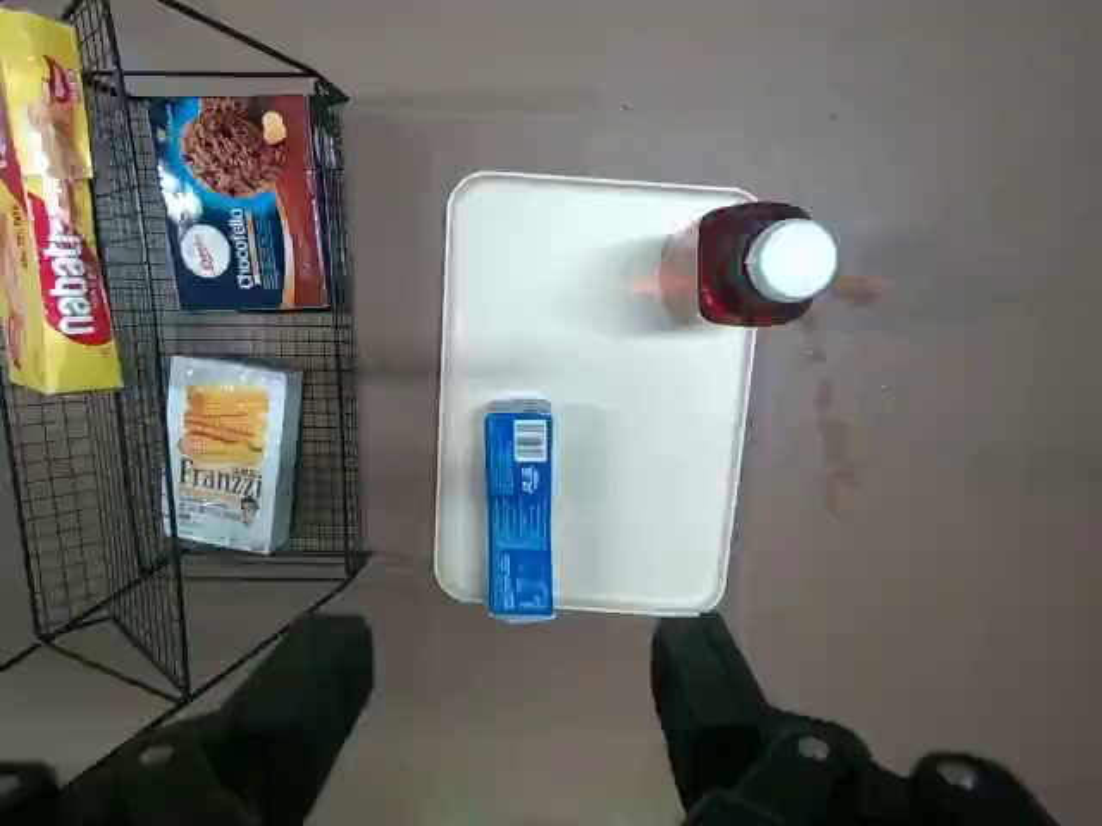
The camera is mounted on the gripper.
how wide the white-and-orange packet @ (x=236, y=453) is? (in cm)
10.1 cm

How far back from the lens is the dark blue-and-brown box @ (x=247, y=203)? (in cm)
50.1 cm

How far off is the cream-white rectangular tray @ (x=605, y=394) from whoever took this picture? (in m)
0.585 m

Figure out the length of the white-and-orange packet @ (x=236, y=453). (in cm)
16.2 cm

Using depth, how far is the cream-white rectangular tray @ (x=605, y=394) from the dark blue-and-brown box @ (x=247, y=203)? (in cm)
32.3 cm

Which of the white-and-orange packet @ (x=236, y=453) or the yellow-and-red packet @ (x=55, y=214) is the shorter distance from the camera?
the yellow-and-red packet

